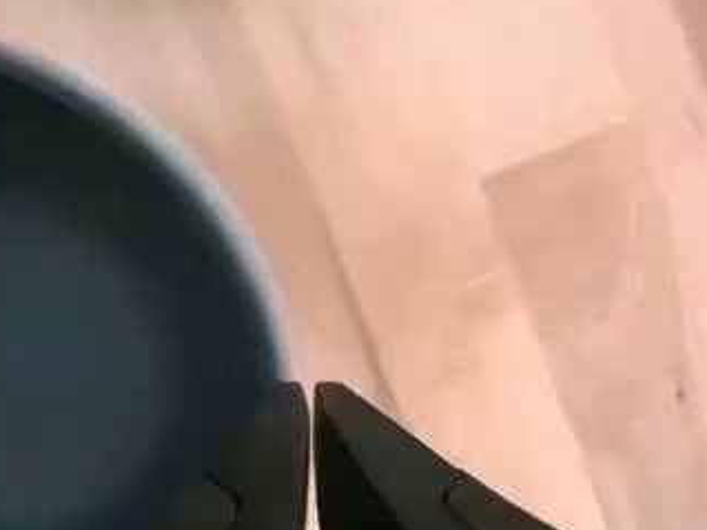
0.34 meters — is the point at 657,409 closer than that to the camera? yes
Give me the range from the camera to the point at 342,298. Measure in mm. 215 millimeters
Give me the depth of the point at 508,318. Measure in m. 0.221 meters
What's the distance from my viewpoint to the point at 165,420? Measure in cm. 16.2 centimeters
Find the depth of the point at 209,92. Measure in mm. 204 millimeters
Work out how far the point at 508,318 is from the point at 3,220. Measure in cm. 14.4 centimeters
